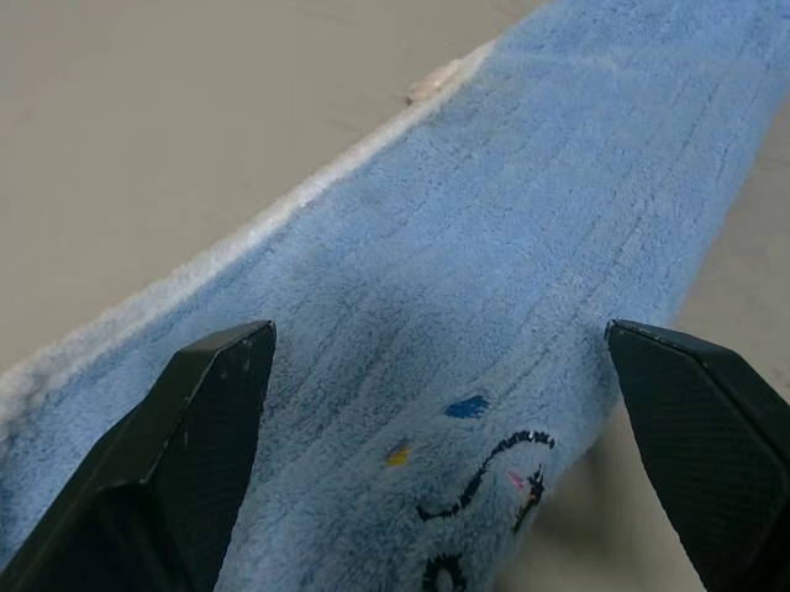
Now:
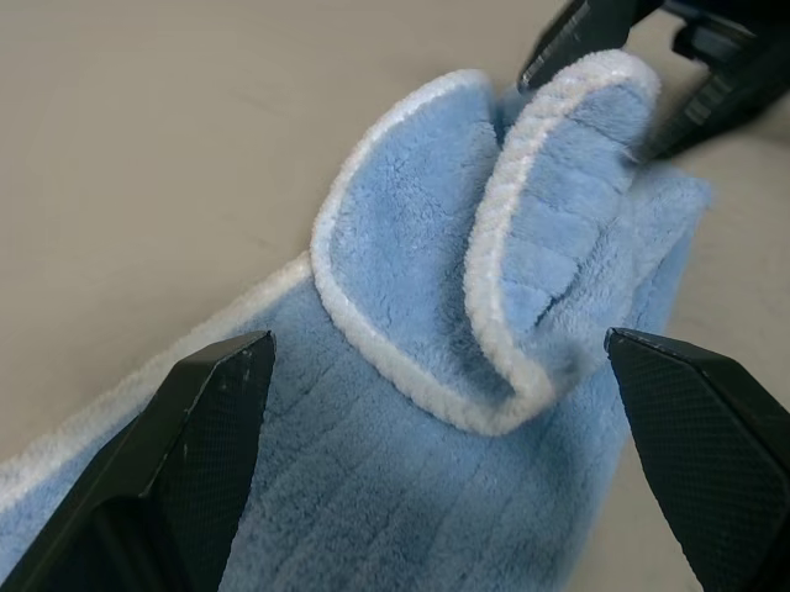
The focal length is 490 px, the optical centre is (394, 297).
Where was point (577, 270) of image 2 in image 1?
moved
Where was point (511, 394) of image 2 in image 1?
moved
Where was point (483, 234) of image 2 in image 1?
moved
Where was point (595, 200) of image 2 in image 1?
moved
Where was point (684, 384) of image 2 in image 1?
on the gripper
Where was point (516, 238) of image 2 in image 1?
moved
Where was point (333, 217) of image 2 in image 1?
moved
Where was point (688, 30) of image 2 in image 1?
out of view
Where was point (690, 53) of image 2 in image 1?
out of view
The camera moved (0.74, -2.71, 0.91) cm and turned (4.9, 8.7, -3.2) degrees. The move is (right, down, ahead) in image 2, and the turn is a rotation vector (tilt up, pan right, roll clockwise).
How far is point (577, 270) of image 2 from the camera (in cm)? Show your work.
Match in image 1: it moved, so can't triangulate
Estimated depth ~ 12.4 cm
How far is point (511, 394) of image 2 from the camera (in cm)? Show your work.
Match in image 1: it moved, so can't triangulate
Estimated depth ~ 10.7 cm
